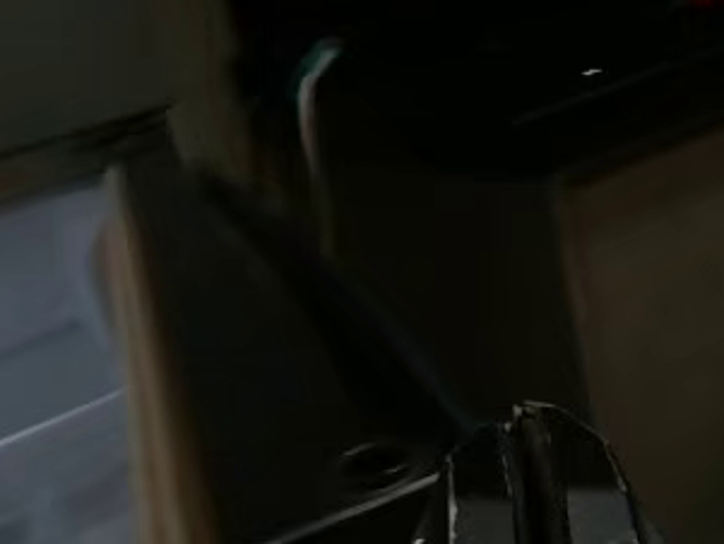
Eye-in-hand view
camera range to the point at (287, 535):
11.8 centimetres.
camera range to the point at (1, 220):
47.8 centimetres.
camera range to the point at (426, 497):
11.5 centimetres.
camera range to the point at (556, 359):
59.4 centimetres.
